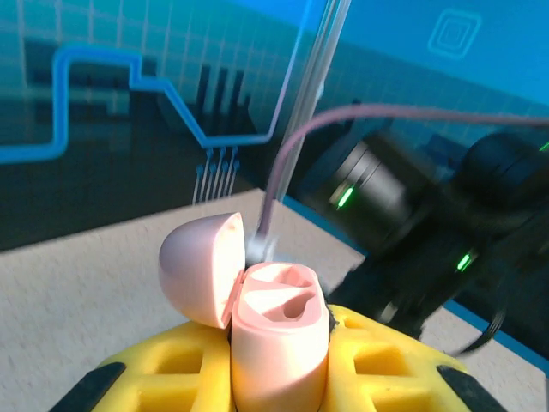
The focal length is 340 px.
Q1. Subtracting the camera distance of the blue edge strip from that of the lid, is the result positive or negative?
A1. Negative

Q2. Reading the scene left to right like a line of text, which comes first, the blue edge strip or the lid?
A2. The lid

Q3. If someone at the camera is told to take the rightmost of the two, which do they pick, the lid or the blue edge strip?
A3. The blue edge strip

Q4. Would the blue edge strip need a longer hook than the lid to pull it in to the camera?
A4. Yes

